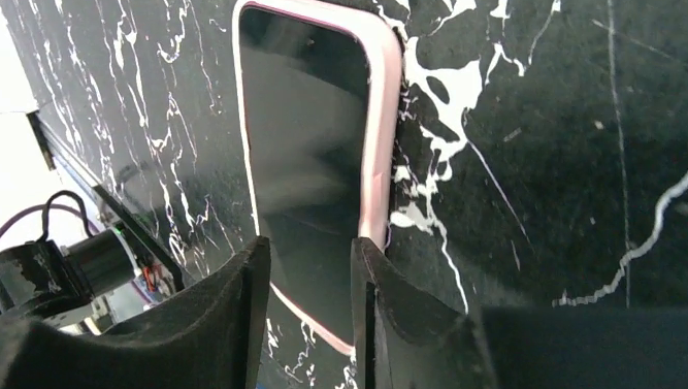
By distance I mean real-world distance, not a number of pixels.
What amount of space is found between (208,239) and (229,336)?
0.241 meters

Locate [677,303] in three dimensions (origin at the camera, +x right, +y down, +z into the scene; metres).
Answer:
(0.080, 0.026, 0.109)

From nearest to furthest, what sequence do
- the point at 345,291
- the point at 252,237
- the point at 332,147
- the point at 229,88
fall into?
the point at 332,147
the point at 345,291
the point at 229,88
the point at 252,237

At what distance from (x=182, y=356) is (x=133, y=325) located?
16 millimetres

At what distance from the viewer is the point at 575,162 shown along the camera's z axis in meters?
0.112

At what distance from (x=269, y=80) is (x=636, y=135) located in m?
0.119

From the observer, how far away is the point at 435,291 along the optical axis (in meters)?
0.169

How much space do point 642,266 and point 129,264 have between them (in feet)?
1.531

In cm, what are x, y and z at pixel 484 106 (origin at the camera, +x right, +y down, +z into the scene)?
(3.8, -2.4, 12.4)

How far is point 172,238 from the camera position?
15.12 inches

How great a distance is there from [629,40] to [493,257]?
2.85 inches

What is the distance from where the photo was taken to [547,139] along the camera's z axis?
11.5 cm

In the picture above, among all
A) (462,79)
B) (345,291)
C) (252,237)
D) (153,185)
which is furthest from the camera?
(153,185)

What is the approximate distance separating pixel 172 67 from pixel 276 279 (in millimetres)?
133

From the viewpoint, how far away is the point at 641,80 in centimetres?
9.5

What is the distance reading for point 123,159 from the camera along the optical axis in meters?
0.397

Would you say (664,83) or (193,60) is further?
(193,60)

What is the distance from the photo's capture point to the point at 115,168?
0.430 meters

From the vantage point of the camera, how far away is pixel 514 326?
0.034 m

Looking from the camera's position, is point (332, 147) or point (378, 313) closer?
point (378, 313)

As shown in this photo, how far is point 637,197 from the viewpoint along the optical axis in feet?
0.345

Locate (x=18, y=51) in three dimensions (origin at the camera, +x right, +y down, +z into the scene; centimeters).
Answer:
(-40.4, -17.8, 53.7)

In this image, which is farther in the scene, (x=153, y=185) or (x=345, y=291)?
(x=153, y=185)
